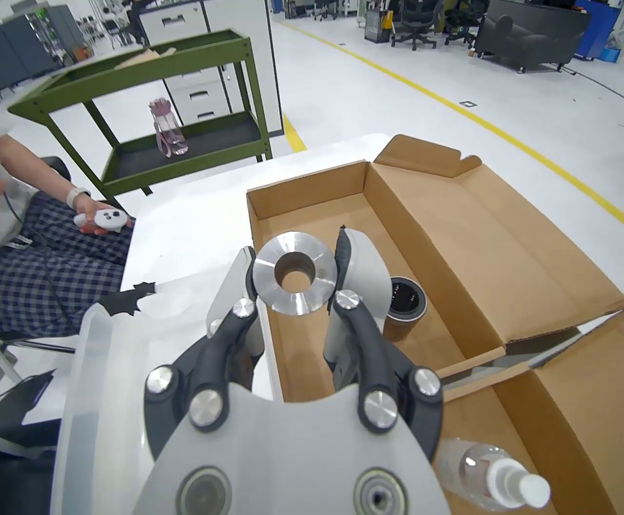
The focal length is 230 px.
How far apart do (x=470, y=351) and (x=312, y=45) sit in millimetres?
4772

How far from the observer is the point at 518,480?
102mm

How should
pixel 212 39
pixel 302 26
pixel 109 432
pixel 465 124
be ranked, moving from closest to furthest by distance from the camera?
pixel 109 432, pixel 212 39, pixel 465 124, pixel 302 26

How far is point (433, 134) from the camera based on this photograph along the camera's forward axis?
1.689m

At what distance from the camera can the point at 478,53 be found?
277.6 cm

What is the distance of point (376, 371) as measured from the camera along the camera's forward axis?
6.5 centimetres

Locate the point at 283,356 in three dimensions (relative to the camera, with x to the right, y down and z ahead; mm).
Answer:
(-24, 131, 279)

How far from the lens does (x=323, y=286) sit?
103mm

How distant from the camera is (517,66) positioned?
2487 millimetres

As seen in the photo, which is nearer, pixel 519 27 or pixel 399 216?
pixel 399 216

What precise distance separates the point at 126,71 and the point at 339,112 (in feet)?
5.859

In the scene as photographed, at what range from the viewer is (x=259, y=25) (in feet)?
4.331

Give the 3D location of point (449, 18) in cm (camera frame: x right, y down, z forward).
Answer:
(213.0, -332.3, 304.0)

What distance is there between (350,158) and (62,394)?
0.865 metres

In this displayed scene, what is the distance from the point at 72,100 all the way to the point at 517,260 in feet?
3.616

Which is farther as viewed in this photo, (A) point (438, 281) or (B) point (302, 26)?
(B) point (302, 26)

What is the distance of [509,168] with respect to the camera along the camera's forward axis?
1378 millimetres
